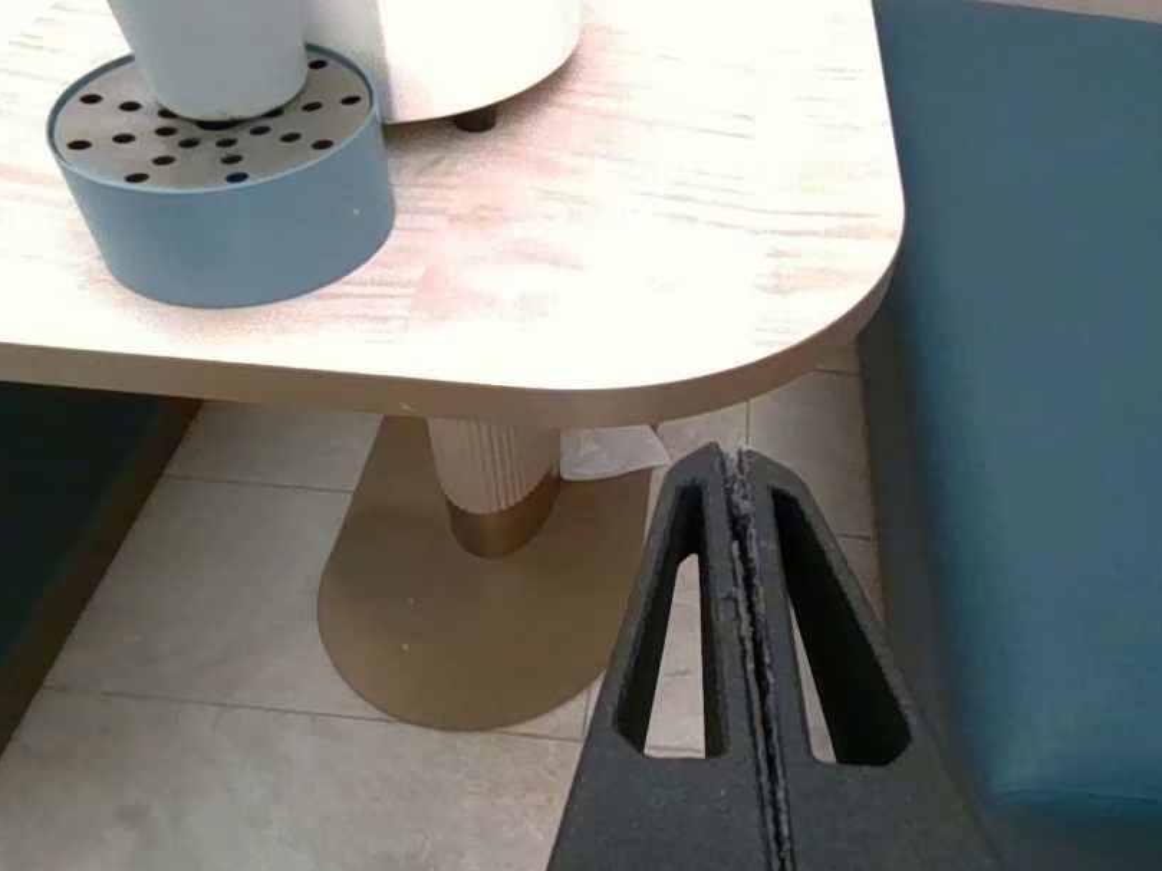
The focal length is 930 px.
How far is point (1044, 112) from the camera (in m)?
1.054
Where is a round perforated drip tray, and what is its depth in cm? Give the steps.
Location: (127, 141)
Opposite edges: (51, 132), (371, 115)
Size in pixels = sqrt((371 - 51)^2 + (132 - 115)^2) = 320 px
True size ≈ 11.8 cm
Distance = focal length * true size / size in pixels = 930 * 11.8 / 320 = 34.3 cm
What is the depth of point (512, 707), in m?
1.041
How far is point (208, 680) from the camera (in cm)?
103.6
